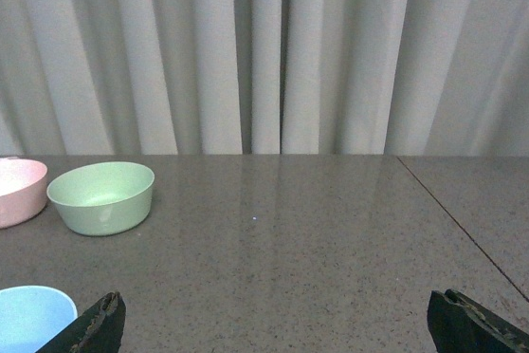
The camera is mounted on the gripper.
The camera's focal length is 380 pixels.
What's the horizontal offset of the green bowl located at (109, 206) from the tool tip in this view? Use cm.

13.7 to the left

How far ahead of the fingertips, along the gripper's axis, is the green bowl located at (109, 206)? Use cm. Digits only.

26.0

